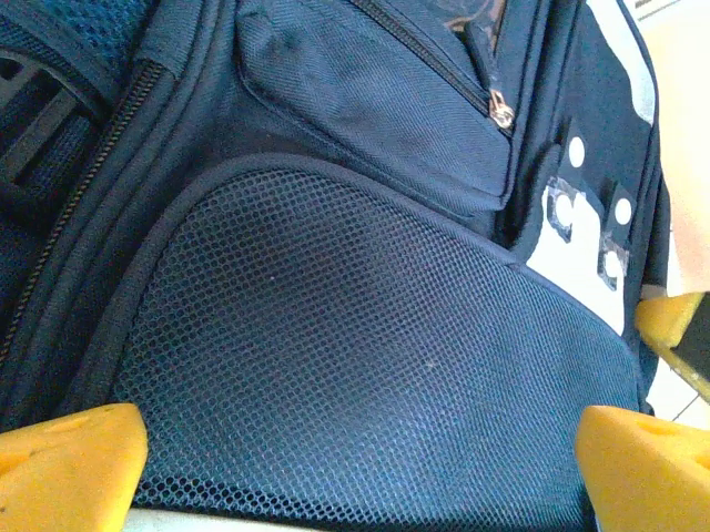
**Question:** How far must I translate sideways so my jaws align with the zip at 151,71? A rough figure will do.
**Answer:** Left 52 mm

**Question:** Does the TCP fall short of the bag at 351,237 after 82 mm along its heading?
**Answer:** No

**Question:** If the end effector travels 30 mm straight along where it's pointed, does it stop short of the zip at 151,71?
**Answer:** Yes

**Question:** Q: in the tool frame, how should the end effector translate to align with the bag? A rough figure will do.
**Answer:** Left 2 mm, up 23 mm

